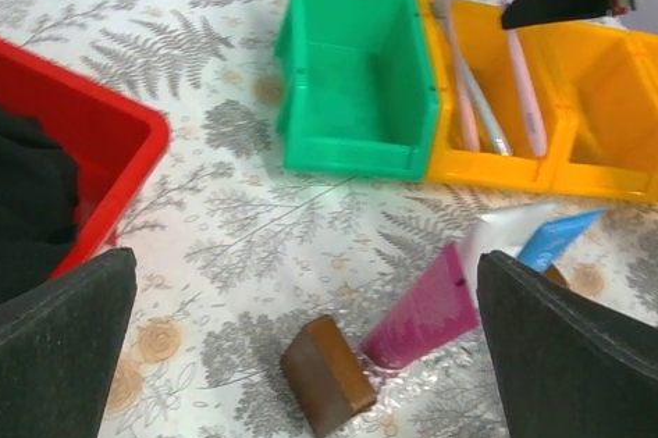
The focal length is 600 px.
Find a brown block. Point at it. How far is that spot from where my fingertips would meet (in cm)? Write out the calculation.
Where the fingertips would meet: pixel (307, 259), depth: about 14.9 cm
Brown block: pixel (331, 387), depth: about 34.6 cm
Forward = object depth - fingertip depth = 34.6 - 14.9 = 19.7 cm
Right of the fingertips: about 1.1 cm
Down from the fingertips: about 9.9 cm
Distance = sqrt(forward^2 + right^2 + down^2) = sqrt(19.7^2 + 1.1^2 + 9.9^2) = 22.1 cm
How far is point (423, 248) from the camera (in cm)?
49.9
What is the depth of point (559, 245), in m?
0.362
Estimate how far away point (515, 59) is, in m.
0.487
